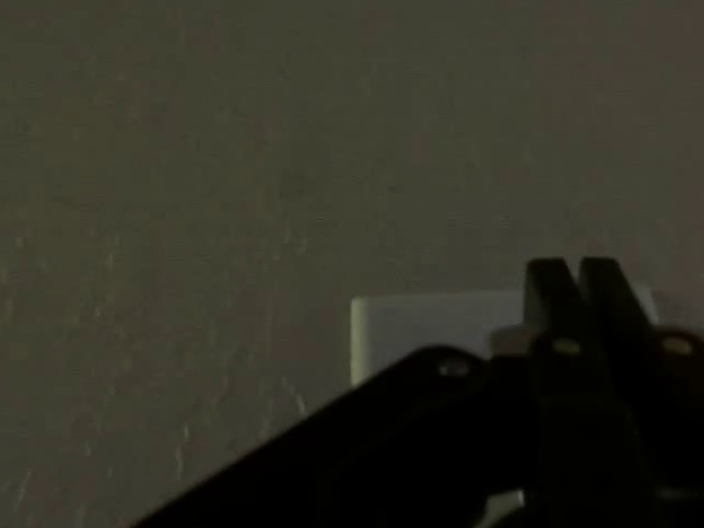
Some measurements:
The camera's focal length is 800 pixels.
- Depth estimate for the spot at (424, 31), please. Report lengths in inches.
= 11.1
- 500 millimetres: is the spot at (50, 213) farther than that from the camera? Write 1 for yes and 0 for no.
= 0
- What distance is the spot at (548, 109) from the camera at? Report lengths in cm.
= 25.4
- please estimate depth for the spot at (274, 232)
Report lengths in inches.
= 9.0
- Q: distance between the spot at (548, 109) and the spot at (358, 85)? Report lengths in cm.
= 6.3
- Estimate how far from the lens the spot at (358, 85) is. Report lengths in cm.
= 26.4
